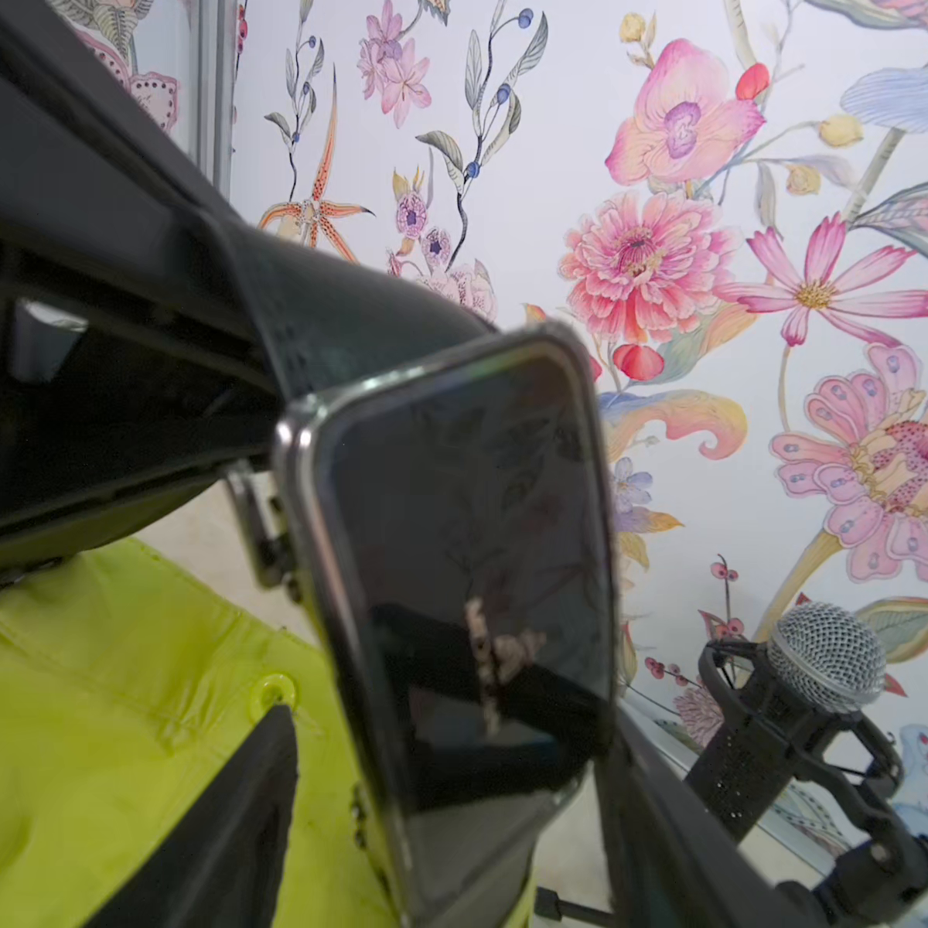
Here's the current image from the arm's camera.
(1) Is the stand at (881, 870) left or right of the gripper, and by how much? In centimeters, please.
Solution: Right 17.9 cm
